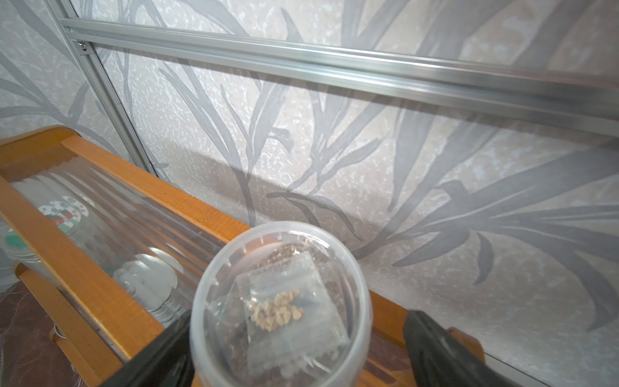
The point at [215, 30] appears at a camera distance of 32 centimeters.
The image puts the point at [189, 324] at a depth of 9 centimeters.
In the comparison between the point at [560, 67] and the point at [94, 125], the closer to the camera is the point at [560, 67].
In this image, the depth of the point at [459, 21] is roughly 19 centimeters.
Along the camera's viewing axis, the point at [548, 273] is 27 centimeters out.
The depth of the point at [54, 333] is 37 centimeters.
